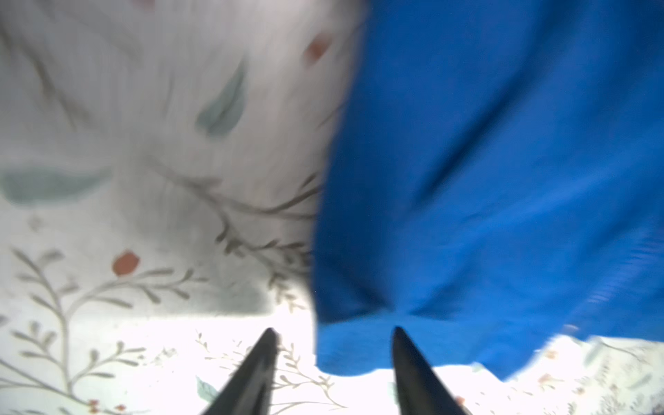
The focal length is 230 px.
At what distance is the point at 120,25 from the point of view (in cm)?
6.6

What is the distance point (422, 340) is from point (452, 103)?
0.116m

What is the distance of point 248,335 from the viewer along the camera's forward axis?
111 mm

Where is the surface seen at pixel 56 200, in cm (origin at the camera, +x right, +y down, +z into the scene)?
(-9.1, -0.2, 7.7)

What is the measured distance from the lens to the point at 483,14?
2.69 inches

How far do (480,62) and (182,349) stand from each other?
0.159m

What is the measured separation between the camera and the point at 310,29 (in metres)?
0.074

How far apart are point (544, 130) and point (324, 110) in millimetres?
78

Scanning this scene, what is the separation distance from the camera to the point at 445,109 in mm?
79

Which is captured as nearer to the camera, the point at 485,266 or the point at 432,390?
the point at 432,390

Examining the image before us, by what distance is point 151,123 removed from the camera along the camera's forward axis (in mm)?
75

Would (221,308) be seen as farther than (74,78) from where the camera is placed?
Yes

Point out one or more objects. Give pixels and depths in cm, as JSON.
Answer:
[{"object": "jacket", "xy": [502, 180], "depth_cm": 8.8}]

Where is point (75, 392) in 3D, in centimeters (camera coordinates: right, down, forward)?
(-11.4, 7.8, 10.3)

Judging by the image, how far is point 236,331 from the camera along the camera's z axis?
4.29 inches

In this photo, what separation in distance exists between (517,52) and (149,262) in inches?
5.71

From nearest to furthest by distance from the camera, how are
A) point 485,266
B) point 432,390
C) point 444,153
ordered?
point 432,390
point 444,153
point 485,266

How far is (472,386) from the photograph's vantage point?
168mm
